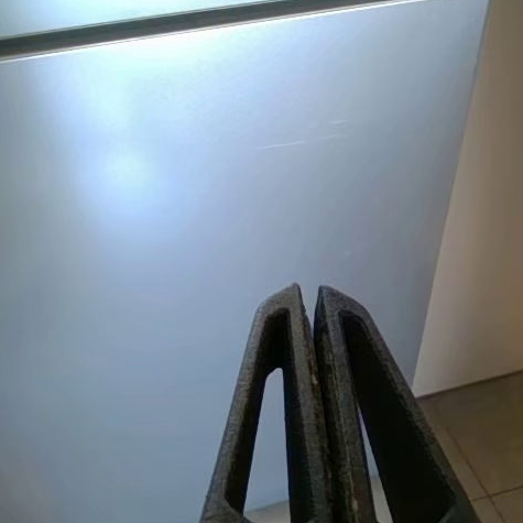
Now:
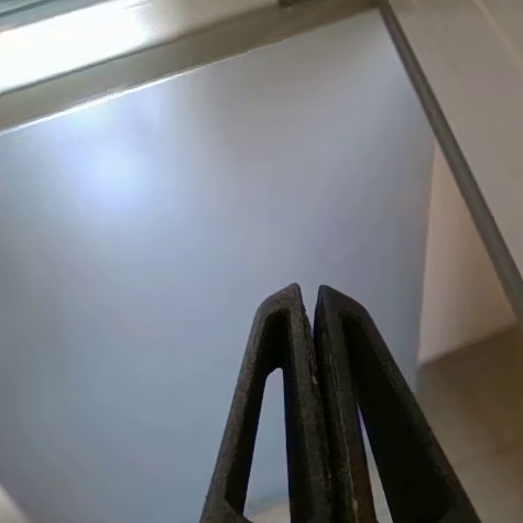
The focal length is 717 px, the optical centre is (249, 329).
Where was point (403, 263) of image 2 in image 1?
[411, 280]
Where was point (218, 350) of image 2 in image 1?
[208, 343]
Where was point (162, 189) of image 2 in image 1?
[174, 153]
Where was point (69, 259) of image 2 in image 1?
[67, 213]
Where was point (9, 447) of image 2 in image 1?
out of view
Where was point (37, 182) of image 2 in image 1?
[45, 121]
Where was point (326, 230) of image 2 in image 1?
[337, 229]
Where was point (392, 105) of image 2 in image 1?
[422, 103]
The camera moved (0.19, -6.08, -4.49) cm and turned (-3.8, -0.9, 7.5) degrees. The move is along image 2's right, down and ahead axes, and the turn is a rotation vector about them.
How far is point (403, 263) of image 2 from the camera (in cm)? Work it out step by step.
In image 1: (411, 280)
Lens distortion: small
With the camera's turn undone = (411, 280) rotated by (3.8, 0.9, -7.5) degrees = (413, 210)
Disparity in y = 210 − 263 = -53 px
Pixels from centre = 210 − 329 = -119 px
Depth = (focal length × move down − pixels from centre × move ahead) / disparity = (717 × (-6.08) − (-119) × (-4.49)) / (-53) = (-4359.36 − 534.31) / (-53) = -4893.67 / (-53) = 92.3 cm
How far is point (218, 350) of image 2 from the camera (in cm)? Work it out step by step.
In image 1: (208, 343)
Lens distortion: small
With the camera's turn undone = (208, 343) rotated by (3.8, 0.9, -7.5) degrees = (218, 300)
Disparity in y = 300 − 350 = -50 px
Pixels from centre = 300 − 329 = -29 px
Depth = (focal length × move down − pixels from centre × move ahead) / disparity = (717 × (-6.08) − (-29) × (-4.49)) / (-50) = (-4359.36 − 130.21) / (-50) = -4489.57 / (-50) = 89.8 cm
